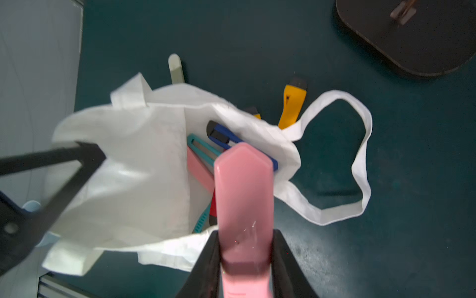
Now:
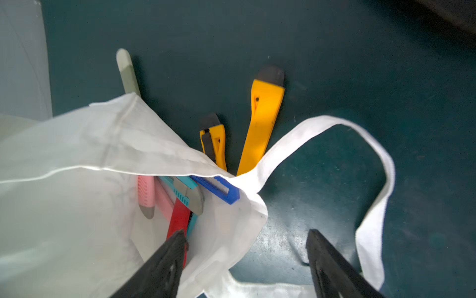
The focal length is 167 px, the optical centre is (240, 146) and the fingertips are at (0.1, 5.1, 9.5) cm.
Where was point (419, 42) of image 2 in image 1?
[381, 72]
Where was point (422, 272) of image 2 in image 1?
[389, 204]
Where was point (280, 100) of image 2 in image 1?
[303, 99]
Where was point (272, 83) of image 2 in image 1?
[299, 88]
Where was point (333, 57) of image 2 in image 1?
[335, 76]
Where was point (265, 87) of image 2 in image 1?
[294, 90]
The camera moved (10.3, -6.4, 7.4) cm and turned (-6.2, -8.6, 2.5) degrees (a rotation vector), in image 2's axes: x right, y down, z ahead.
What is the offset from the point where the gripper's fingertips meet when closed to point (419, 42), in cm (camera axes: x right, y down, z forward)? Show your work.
In image 1: (381, 72)
Lens distortion: small, but non-square pixels can throw off triangulation
Estimated depth ≈ 15.2 cm
Right of the camera ≈ 16.4 cm
Down from the camera ≈ -8.9 cm
From the fingertips = (right, down, depth) - fingertips = (16.4, -8.9, 15.2) - (0.1, 5.1, 9.5) = (16.3, -14.0, 5.7) cm
Would closing now pinch that exact spot? no
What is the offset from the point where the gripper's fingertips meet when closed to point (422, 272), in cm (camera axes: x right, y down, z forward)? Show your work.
In image 1: (389, 204)
Lens distortion: small
With the camera's turn undone = (389, 204) rotated by (6.2, 8.6, -2.5) degrees = (438, 184)
Disparity in y = 184 - 272 = -88 px
Pixels from centre = 184 - 146 = 38 px
Depth = (focal length · move down - pixels from centre · move ahead) / disparity = (167 · (-6.4) - 38 · 7.4) / (-88) = (-1068.8 - 281.2) / (-88) = -1350 / (-88) = 15.3 cm
Right of the camera ≈ 16.6 cm
Down from the camera ≈ 10.8 cm
From the fingertips = (right, down, depth) - fingertips = (16.6, 10.8, 15.3) - (0.1, 5.1, 9.5) = (16.5, 5.7, 5.8) cm
Would closing now pinch that exact spot? no
